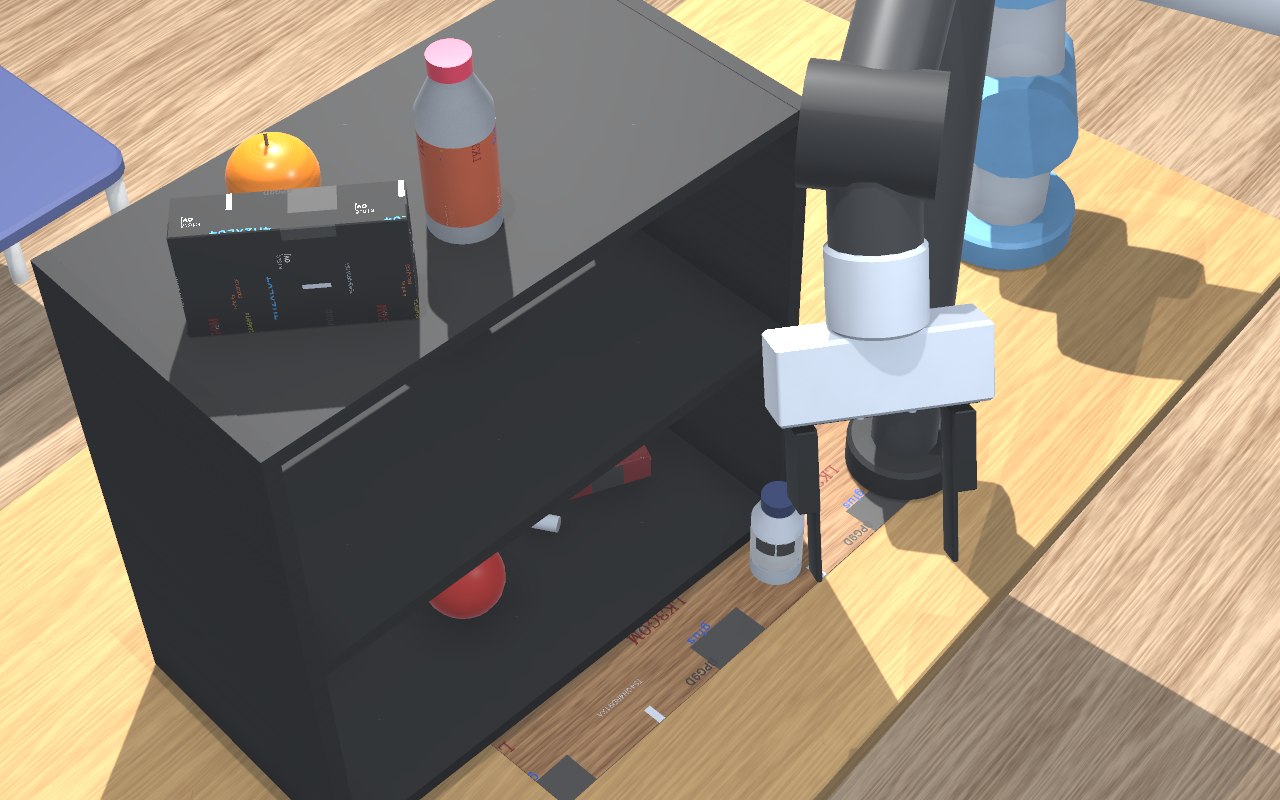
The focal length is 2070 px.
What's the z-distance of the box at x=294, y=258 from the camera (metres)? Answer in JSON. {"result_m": 1.30}
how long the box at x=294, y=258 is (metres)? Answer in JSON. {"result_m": 0.15}
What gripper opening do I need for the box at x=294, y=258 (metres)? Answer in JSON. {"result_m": 0.09}
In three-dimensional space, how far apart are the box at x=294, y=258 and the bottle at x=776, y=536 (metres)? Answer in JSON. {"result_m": 0.57}
